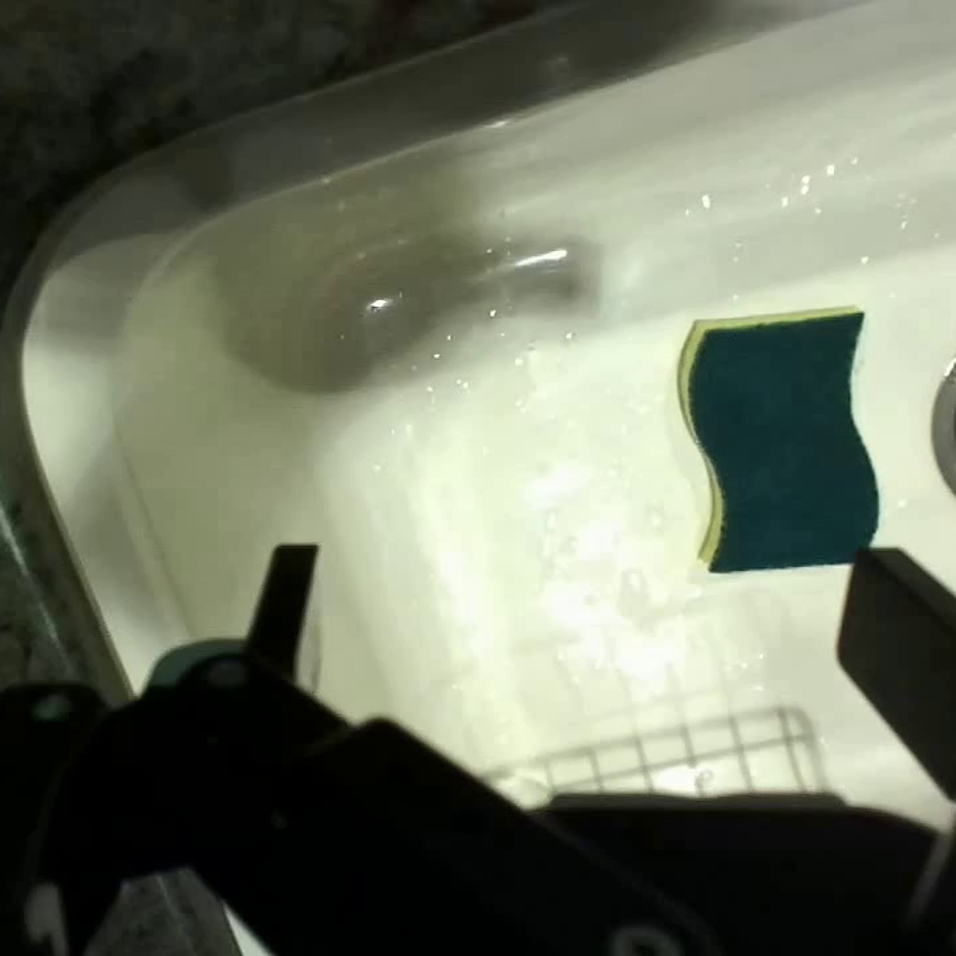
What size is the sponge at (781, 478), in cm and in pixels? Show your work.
Physical size ≈ 12.1 cm
Endpoints: (768, 318), (789, 567)
Size in the image = √((789 - 768)² + (567 - 318)²) = 250 px
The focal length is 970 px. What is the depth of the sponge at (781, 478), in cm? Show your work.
Distance = focal length × physical size / size in the image = 970 × 12.1 / 250 = 46.9 cm
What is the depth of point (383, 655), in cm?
47.8
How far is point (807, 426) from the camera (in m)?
0.44
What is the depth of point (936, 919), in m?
0.07
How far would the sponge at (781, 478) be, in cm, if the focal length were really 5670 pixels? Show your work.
Distance = focal length × physical size / size in the image = 5670 × 12.1 / 250 = 274.4 cm
